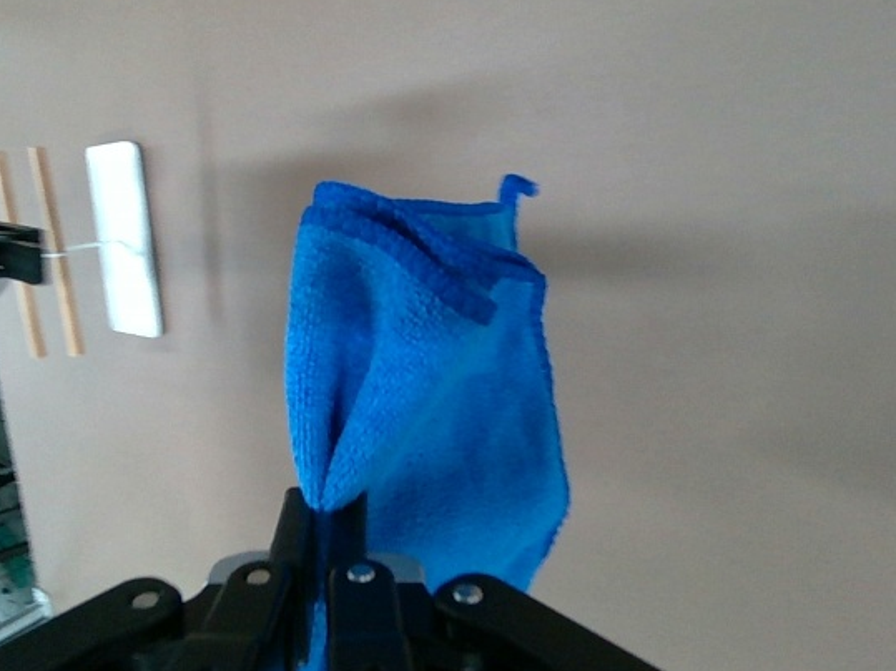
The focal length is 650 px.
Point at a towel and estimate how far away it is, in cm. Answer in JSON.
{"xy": [421, 404], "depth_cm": 15.6}
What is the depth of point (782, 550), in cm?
39.0
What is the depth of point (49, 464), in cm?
113.4
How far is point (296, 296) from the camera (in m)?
0.165
